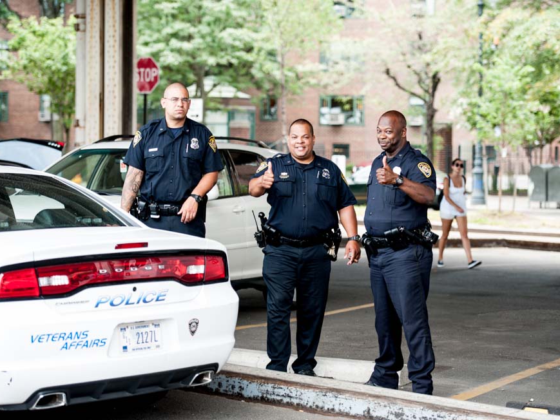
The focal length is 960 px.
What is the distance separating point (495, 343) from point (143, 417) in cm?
394

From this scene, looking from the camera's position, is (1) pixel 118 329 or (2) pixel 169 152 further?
(2) pixel 169 152

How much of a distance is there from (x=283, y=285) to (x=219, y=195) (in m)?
3.04

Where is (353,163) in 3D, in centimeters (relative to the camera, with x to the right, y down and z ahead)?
(413, -259, 5375)

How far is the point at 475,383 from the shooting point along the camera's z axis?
22.6ft

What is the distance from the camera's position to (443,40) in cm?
3738

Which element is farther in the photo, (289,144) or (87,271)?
(289,144)

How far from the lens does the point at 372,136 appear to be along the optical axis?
2186 inches

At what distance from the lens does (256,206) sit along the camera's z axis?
9.70 metres

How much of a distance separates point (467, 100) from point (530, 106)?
3997mm

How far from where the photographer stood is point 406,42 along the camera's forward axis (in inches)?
1639

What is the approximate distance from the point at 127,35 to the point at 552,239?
9.71m

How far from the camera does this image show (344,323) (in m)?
9.69

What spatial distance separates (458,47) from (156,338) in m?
34.2

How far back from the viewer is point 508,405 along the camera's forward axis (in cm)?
608

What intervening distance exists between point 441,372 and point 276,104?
48.1 meters

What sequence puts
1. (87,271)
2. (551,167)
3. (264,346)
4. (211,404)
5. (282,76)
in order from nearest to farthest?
(87,271)
(211,404)
(264,346)
(551,167)
(282,76)

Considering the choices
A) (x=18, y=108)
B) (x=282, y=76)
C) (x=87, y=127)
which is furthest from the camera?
(x=18, y=108)

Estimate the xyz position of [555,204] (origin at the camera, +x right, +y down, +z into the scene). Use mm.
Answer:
(9750, -194, 33850)

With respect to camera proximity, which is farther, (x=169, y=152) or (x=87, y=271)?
(x=169, y=152)

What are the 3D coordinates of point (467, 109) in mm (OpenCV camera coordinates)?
(6094, -3257, 31071)

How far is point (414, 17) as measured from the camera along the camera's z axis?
41293 mm

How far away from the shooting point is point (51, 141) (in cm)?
1367
